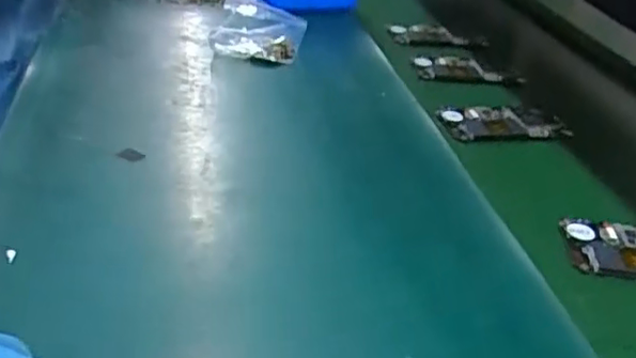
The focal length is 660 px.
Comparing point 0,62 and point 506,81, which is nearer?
point 506,81

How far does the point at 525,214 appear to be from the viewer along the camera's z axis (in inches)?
19.36

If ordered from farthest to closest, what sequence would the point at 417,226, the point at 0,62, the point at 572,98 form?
the point at 0,62, the point at 572,98, the point at 417,226

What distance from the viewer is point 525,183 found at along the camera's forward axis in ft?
1.736

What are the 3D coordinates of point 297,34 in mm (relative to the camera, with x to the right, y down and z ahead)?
(-22, -158, 733)

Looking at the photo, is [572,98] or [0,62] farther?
[0,62]

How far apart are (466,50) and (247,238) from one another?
17.99 inches

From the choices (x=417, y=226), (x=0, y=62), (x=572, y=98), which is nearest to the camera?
(x=417, y=226)

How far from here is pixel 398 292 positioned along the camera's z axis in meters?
0.415

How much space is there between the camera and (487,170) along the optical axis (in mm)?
550

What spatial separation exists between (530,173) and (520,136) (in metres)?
0.072

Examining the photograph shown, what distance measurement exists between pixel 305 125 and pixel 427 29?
0.322m

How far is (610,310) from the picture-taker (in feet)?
1.339

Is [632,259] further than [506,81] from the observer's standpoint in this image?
No

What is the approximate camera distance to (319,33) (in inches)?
30.97

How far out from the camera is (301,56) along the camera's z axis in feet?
2.355

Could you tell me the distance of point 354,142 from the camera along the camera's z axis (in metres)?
0.583

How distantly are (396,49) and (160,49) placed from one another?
0.274 meters

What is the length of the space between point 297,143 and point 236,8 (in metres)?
0.265

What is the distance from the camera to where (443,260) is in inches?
16.65

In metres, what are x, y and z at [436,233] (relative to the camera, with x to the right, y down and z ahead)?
(0.080, 0.037, 0.442)

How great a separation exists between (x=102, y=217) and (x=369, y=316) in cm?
18.8

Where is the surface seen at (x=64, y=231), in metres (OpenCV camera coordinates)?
(-0.162, 0.034, 0.438)
